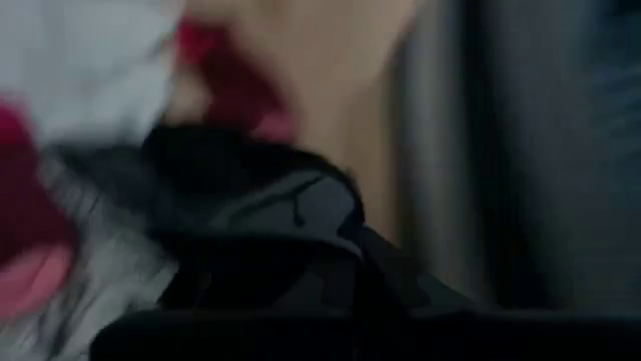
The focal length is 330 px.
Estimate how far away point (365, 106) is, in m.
0.354
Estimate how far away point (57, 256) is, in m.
0.196
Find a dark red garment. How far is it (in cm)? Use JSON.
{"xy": [247, 108], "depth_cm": 29.9}
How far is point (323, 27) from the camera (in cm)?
36.8
